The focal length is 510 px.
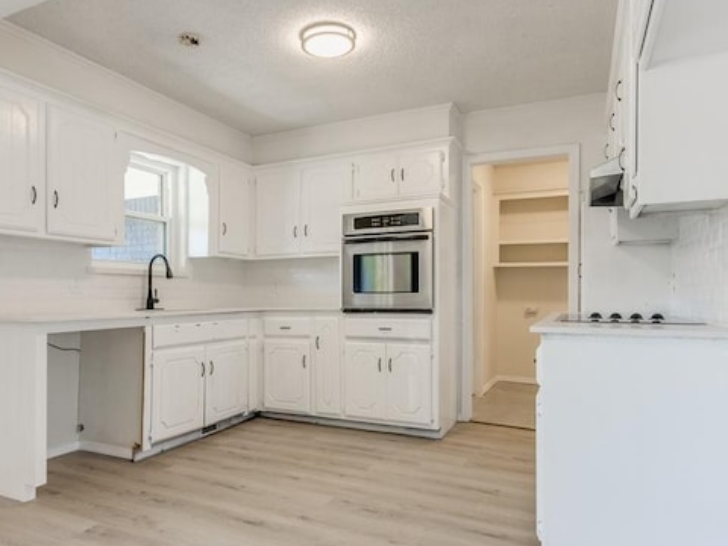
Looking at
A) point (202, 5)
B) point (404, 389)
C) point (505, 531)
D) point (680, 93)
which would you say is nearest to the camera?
point (680, 93)

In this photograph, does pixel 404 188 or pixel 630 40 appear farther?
pixel 404 188

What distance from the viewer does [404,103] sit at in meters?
4.23

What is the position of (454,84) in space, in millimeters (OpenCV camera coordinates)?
(664, -1401, 3855)

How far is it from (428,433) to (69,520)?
244 centimetres

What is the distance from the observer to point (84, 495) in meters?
2.58

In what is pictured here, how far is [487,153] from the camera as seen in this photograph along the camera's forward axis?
445 centimetres

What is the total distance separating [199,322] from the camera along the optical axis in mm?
3634

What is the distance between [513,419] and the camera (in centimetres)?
439

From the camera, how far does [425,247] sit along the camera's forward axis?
3876 mm

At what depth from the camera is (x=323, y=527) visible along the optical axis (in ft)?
7.52

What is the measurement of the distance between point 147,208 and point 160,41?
58.1 inches

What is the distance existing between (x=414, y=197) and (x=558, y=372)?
229cm

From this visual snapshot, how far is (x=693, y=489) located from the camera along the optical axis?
1.78 m

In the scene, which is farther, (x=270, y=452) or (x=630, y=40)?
(x=270, y=452)

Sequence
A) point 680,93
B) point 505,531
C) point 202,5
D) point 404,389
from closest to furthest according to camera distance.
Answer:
point 680,93 < point 505,531 < point 202,5 < point 404,389

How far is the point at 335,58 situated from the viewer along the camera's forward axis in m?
3.37

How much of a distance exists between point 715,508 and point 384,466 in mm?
1813

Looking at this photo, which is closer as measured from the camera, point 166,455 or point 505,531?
point 505,531

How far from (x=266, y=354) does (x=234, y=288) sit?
0.95 meters

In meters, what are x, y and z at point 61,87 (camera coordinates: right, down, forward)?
(-1.95, -1.19, 3.21)

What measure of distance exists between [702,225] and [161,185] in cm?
382

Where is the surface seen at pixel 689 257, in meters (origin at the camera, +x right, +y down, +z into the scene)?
(1.83, -0.09, 2.98)
